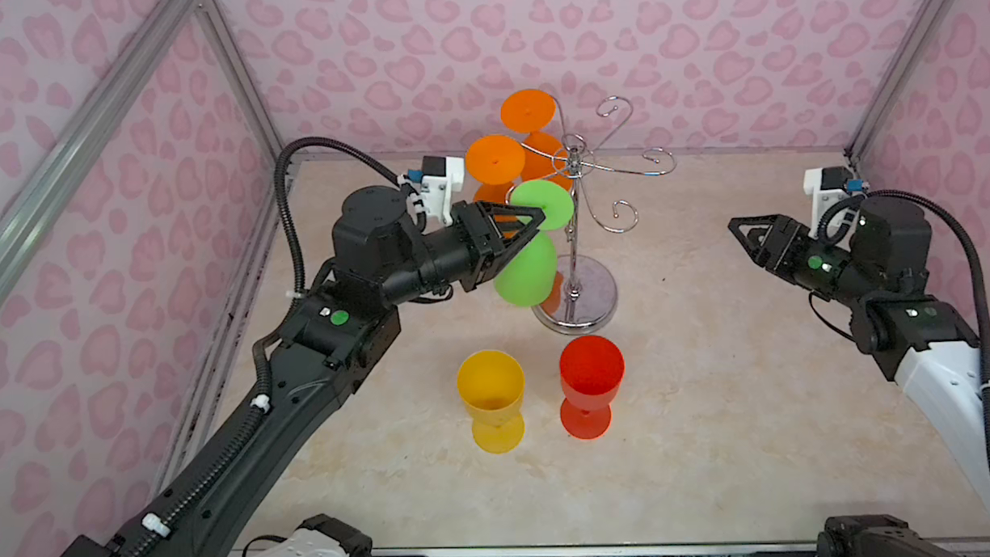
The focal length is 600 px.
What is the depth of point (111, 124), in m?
0.746
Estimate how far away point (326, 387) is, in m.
0.495
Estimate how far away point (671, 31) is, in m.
1.064
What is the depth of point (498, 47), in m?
1.078
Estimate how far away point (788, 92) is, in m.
1.156
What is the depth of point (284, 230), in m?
0.596
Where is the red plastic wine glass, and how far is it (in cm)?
(591, 369), 76.4 cm
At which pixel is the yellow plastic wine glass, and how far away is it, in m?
(491, 386), 0.796 m
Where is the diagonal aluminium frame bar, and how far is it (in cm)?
(63, 171), 67.2 cm
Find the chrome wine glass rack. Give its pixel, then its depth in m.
(578, 303), 1.014 m
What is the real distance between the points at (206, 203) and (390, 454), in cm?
53.0
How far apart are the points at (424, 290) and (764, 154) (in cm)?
87.6
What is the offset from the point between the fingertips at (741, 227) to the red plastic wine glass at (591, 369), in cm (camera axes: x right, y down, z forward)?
-19.9, 17.9, -2.8
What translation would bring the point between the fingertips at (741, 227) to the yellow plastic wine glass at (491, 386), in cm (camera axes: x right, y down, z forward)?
-32.7, 21.0, 0.4
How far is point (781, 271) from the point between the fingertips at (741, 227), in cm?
10.9
